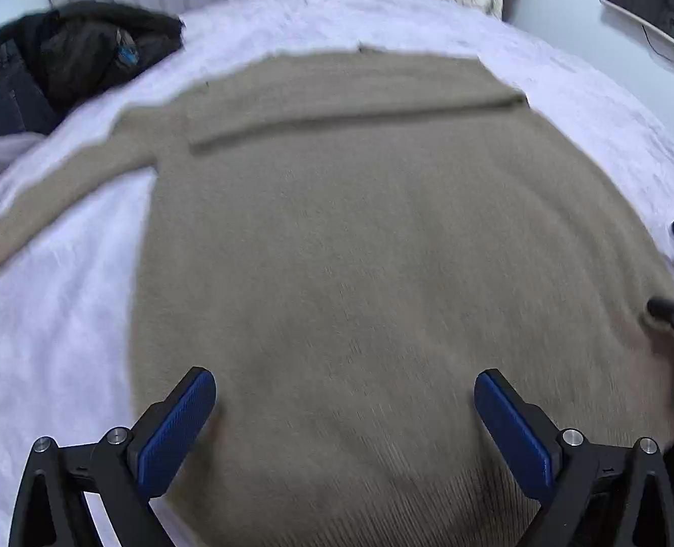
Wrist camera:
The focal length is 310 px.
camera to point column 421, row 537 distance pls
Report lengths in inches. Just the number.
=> 3.5
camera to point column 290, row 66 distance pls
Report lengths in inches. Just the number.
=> 13.5
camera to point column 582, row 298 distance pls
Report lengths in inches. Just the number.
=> 5.9
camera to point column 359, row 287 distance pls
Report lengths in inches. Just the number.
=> 6.3
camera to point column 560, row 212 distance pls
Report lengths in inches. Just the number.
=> 7.5
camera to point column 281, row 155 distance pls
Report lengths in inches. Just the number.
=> 9.1
